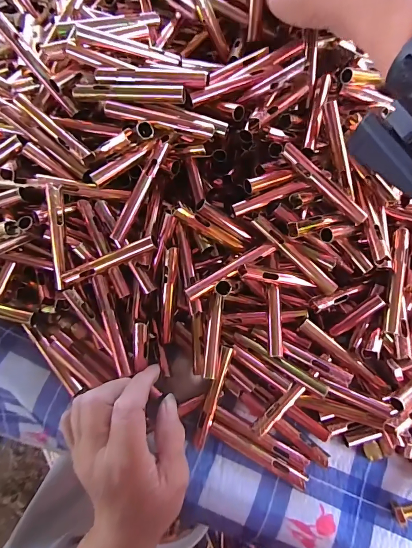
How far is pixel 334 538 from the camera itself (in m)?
0.26

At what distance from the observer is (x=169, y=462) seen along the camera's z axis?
25.0 centimetres

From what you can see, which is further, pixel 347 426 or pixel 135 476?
pixel 347 426

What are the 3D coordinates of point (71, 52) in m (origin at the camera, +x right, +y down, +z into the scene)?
(-0.099, -0.164, 0.255)

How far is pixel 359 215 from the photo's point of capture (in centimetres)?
26.6

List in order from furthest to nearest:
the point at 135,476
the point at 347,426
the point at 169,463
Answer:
the point at 347,426
the point at 169,463
the point at 135,476

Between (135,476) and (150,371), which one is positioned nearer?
(135,476)

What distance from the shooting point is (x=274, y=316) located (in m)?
0.27

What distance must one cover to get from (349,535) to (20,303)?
32.5 centimetres

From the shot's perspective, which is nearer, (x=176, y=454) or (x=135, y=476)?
(x=135, y=476)

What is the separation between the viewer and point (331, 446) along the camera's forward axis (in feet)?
0.92

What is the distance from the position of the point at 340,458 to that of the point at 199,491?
0.381 ft

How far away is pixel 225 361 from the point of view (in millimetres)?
274

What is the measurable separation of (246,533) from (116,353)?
0.17 m

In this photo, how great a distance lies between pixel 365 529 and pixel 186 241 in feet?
0.85

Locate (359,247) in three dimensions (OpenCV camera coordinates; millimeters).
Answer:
(129, -22, 287)

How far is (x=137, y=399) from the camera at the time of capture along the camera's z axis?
0.24 metres

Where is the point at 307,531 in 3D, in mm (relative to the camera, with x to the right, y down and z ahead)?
(77, 195, 260)

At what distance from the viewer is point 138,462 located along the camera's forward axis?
22.8 centimetres

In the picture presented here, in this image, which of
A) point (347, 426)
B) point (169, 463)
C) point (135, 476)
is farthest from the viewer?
point (347, 426)

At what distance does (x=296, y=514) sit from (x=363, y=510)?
52 millimetres

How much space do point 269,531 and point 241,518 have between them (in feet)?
0.08

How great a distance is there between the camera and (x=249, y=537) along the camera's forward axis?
26.9 centimetres
